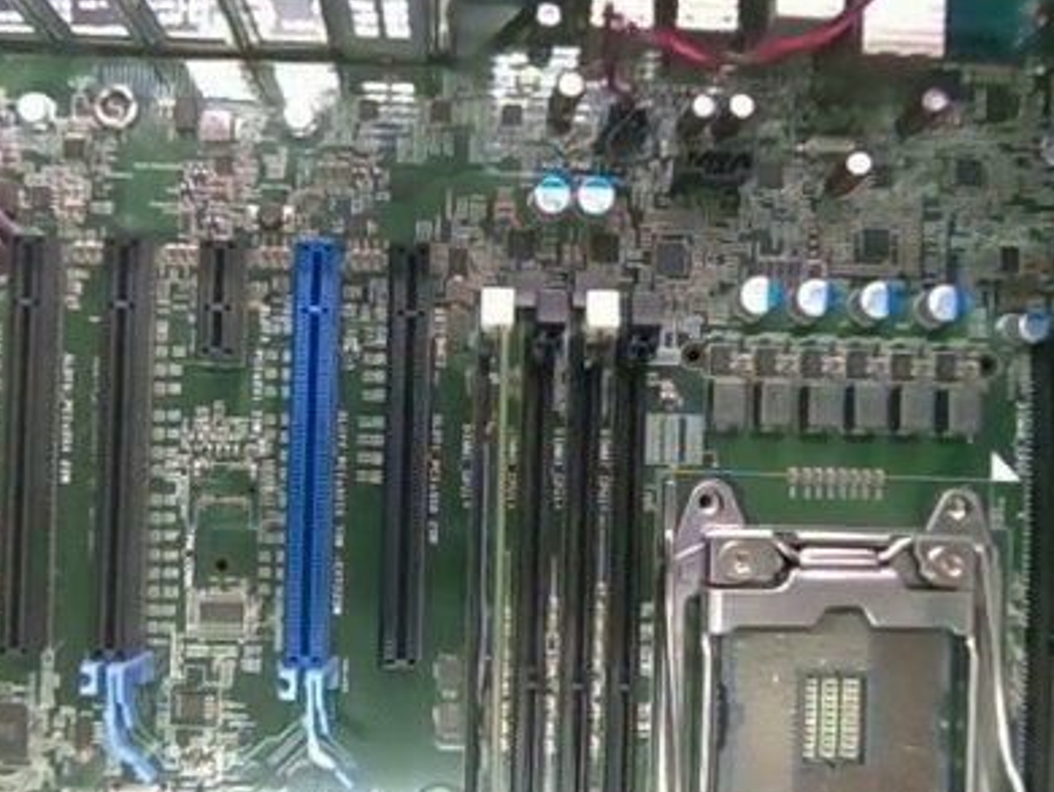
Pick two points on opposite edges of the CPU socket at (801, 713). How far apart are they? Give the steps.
Physical size ≈ 7.8 cm
Opposite edges: (658, 707), (1007, 722)
Apparent size = √((1007 − 658)² + (722 − 707)²) = 349 px
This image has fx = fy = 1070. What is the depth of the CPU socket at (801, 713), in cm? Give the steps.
Depth = focal length × physical size / apparent size = 1070 × 7.8 / 349 = 23.9 cm
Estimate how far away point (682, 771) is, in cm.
23.3
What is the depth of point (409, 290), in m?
0.232
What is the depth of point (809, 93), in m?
0.238
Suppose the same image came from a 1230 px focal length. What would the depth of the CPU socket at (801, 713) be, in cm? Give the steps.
Depth = focal length × physical size / apparent size = 1230 × 7.8 / 349 = 27.5 cm
